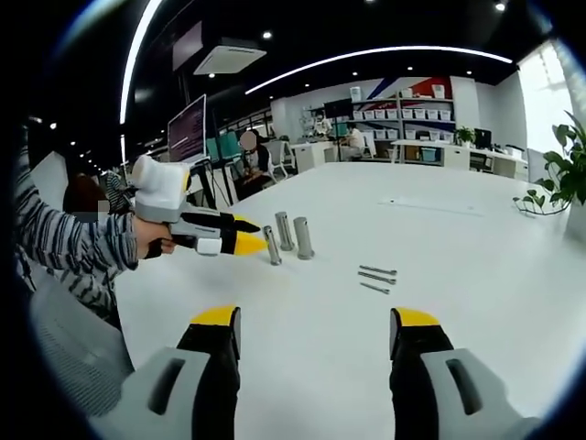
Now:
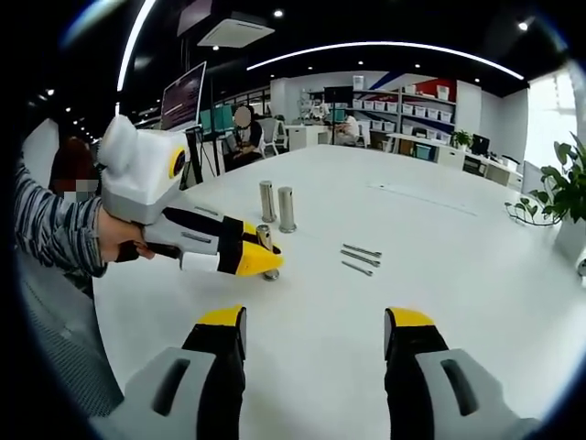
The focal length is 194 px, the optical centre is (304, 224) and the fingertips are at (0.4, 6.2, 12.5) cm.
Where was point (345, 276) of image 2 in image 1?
[362, 297]
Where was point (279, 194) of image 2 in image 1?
[295, 224]
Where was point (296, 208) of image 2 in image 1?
[311, 235]
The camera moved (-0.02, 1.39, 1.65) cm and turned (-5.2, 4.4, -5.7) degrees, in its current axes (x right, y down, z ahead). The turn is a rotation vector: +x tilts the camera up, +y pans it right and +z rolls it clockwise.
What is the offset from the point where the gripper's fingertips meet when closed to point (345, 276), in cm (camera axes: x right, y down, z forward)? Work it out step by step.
Same point in image 1: (362, 297)
Lens distortion: small
With the camera's turn undone = (362, 297) rotated by (5.2, -4.4, 5.7) degrees = (338, 281)
Disparity in x = 338 − 345 = -7 px, too small to triangulate
Depth ≈ 20.5 cm
Right of the camera ≈ 4.5 cm
Down from the camera ≈ 5.8 cm
Offset = (right, down, depth) − fingertips = (4.5, 5.8, 20.5) − (0.4, 6.2, 12.5) = (4.1, -0.4, 8.0) cm
Between the fingers? no
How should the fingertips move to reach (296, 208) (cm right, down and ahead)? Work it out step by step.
Same point in image 1: (311, 235)
Lens distortion: small
With the camera's turn undone = (311, 235) rotated by (5.2, -4.4, 5.7) degrees = (296, 217)
Disparity in y = 217 − 208 = 9 px, too small to triangulate
Depth ≈ 35.4 cm
Right of the camera = (x − centre x) × depth / focal length = (296 − 304) × 35.4 / 194 = -1.5 cm
Down from the camera = (y − centre y) × depth / focal length = (208 − 224) × 35.4 / 194 = -2.9 cm
Offset = (right, down, depth) − fingertips = (-1.5, -2.9, 35.4) − (0.4, 6.2, 12.5) = (-1.9, -9.1, 22.9) cm
Between the fingers? no
